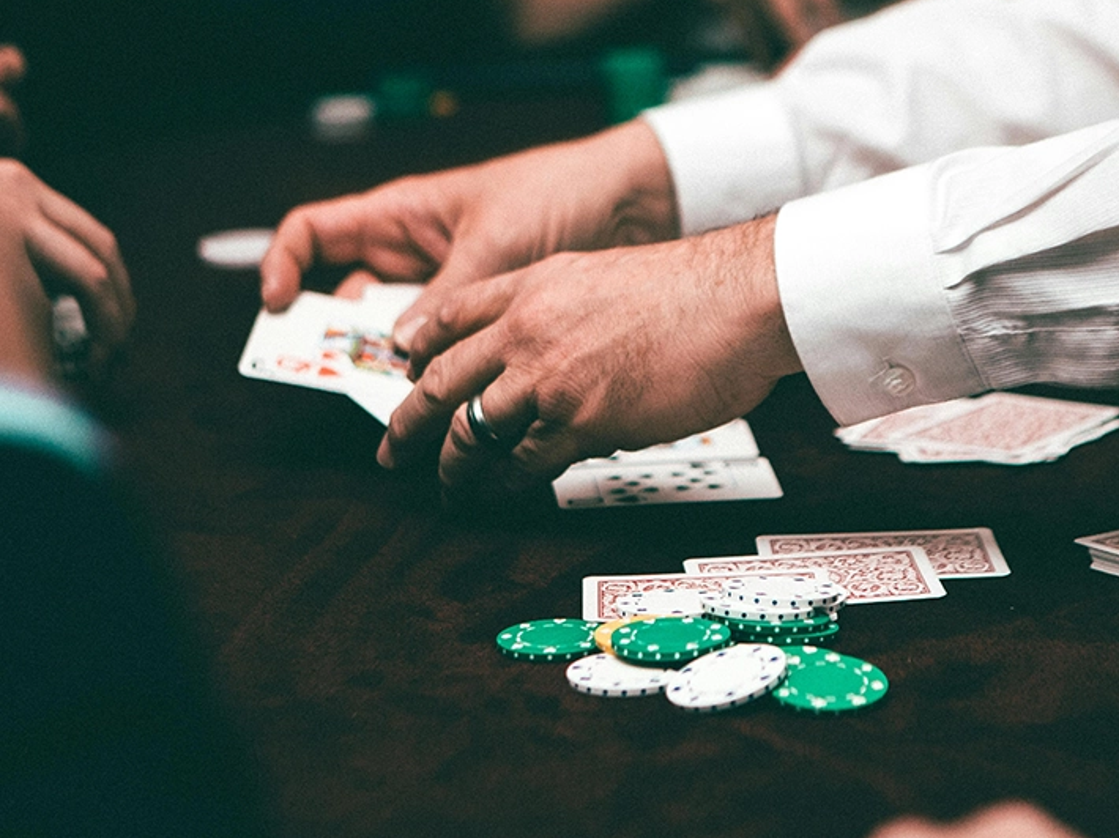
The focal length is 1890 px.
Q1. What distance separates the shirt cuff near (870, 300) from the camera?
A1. around 67.0 centimetres

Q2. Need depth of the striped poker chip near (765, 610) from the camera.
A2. around 59.4 centimetres

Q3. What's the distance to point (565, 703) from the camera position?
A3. around 55.2 centimetres

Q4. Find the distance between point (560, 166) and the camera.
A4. around 87.6 centimetres

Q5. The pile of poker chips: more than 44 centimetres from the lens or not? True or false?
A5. true

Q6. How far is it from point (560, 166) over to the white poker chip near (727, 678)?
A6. around 37.3 centimetres

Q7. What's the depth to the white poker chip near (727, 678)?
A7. around 55.7 centimetres

